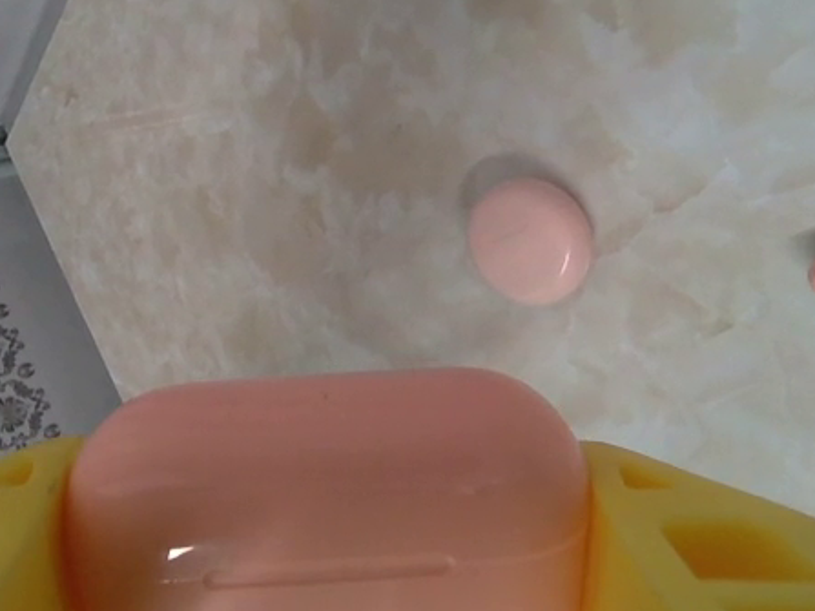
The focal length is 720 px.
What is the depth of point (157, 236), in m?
0.496
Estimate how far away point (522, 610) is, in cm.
7.2
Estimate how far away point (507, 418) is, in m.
0.076
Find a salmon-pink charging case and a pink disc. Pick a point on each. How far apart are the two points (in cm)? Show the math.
Salmon-pink charging case: at (407, 506), depth ≈ 7.2 cm
Pink disc: at (529, 230), depth ≈ 26.2 cm
Difference in the image plane ≈ 7.0 cm
Depth difference = 26.2 − 7.2 = 19.0 cm
Straight-line distance = √(difference in the image plane² + depth difference²) = √(7.0² + 19.0²) = 20.2 cm
